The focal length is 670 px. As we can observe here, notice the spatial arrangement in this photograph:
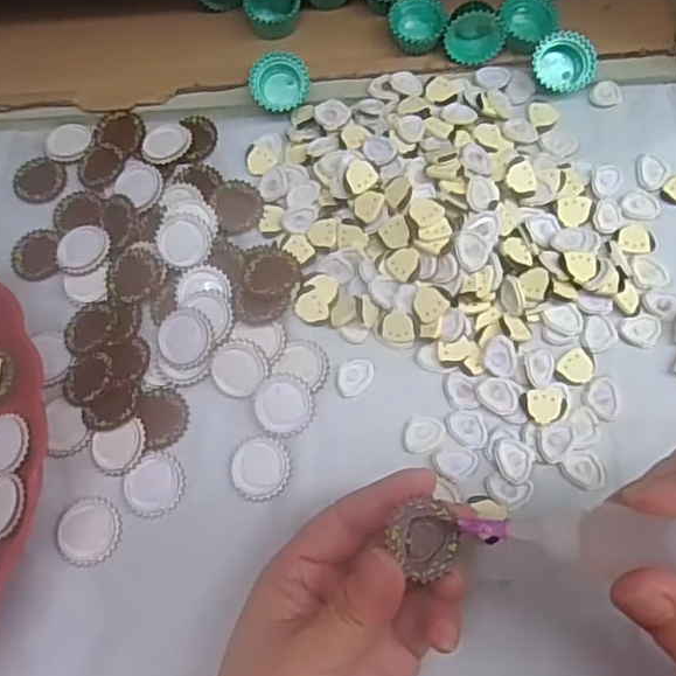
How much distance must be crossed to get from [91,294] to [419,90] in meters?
0.207

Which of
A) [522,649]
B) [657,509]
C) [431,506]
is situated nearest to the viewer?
[657,509]

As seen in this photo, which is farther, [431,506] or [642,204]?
[642,204]

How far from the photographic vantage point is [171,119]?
1.209 feet

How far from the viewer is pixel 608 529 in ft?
0.677

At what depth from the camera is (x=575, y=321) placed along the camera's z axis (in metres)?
0.320

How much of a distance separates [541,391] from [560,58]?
0.622 feet

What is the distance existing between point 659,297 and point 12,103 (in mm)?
361

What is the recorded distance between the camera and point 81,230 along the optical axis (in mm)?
345

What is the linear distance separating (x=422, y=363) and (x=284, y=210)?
10.8 centimetres

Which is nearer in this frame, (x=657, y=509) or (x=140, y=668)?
(x=657, y=509)

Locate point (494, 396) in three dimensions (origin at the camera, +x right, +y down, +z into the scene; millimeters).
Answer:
(72, 27, 313)

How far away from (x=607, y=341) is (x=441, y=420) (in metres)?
0.088

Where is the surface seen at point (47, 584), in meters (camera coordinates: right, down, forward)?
(-0.127, 0.107, 0.300)

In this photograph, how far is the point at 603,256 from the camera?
0.325 meters

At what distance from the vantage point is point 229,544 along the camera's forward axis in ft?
0.998

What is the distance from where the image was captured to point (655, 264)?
1.089 ft

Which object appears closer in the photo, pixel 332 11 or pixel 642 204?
pixel 642 204

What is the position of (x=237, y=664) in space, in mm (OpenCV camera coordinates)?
(-37, 118, 252)

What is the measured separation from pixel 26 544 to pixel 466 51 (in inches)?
13.10

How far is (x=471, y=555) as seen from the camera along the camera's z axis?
0.301 m

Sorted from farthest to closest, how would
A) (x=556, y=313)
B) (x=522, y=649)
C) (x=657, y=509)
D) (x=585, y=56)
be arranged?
1. (x=585, y=56)
2. (x=556, y=313)
3. (x=522, y=649)
4. (x=657, y=509)

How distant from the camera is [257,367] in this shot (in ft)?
1.042
